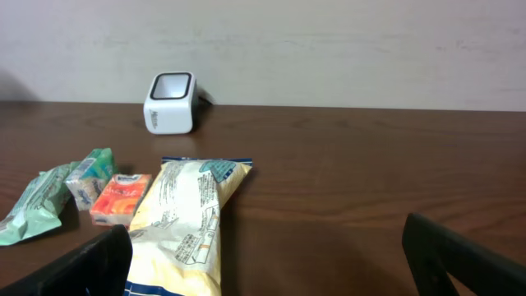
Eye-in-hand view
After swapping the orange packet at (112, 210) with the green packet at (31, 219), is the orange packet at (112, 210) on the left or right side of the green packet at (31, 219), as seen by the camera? left
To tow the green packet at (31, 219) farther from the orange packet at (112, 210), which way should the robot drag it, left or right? left
